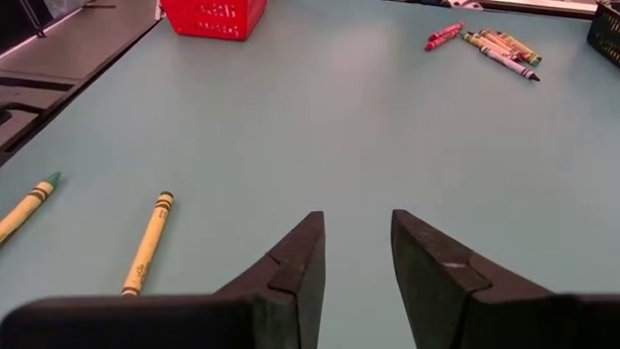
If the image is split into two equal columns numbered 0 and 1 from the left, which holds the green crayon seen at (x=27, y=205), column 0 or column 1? column 0
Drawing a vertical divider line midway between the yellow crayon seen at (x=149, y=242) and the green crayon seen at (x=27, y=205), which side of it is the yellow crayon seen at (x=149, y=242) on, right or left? right
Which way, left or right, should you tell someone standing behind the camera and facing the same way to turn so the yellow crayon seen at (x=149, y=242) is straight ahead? left
